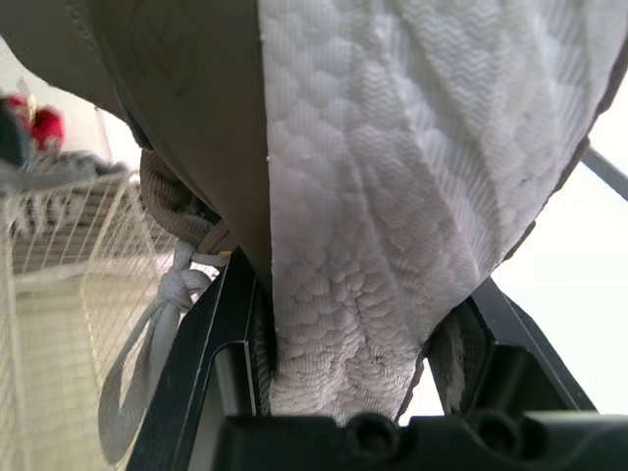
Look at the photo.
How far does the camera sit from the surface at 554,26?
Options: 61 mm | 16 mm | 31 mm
61 mm
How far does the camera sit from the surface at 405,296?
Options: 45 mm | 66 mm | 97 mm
66 mm
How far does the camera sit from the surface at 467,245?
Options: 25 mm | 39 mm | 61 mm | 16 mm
61 mm
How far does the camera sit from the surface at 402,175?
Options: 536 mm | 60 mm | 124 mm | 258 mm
60 mm
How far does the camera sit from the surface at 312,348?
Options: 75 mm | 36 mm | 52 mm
75 mm
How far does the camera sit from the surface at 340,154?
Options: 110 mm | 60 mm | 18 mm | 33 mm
60 mm
